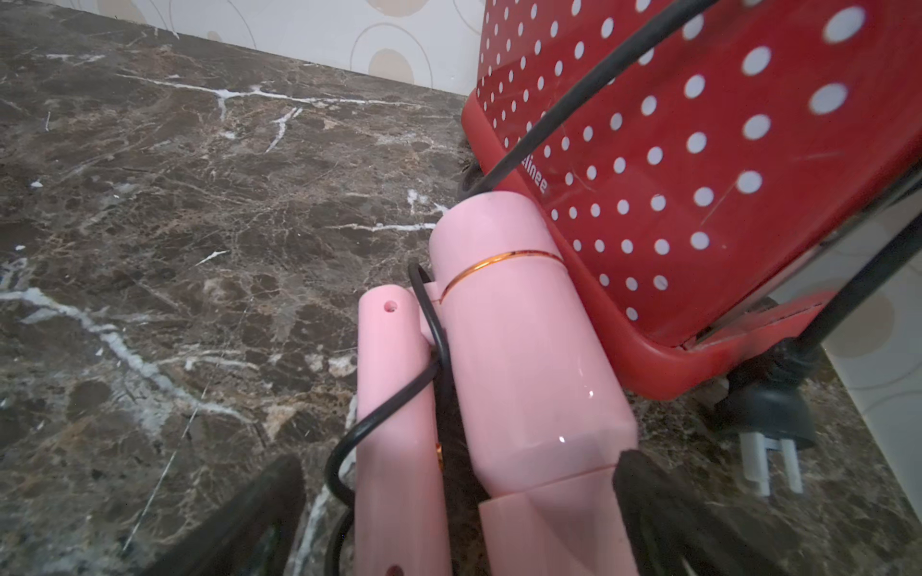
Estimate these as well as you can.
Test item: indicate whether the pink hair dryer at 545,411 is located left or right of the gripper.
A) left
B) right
B
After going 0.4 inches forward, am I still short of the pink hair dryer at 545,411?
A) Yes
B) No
A
